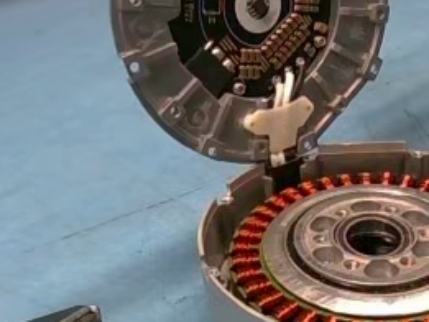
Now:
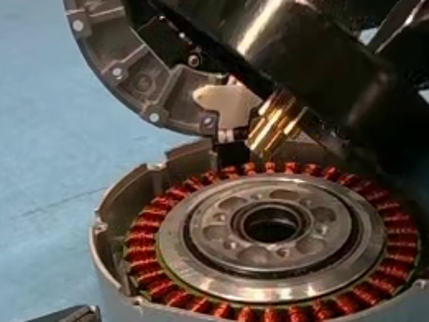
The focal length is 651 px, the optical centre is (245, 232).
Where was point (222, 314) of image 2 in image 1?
moved
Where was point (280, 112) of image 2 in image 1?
moved
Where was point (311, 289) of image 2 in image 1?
moved
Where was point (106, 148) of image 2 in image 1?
[139, 169]
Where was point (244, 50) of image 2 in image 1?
moved
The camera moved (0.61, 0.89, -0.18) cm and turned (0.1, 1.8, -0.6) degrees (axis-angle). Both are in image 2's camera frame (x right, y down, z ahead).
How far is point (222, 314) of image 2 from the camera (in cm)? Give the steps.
Same point in image 1: it moved, so can't triangulate
Depth by eye ≈ 14.7 cm
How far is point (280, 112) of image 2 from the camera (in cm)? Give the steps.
Same point in image 1: it moved, so can't triangulate
Depth by eye ≈ 13.0 cm
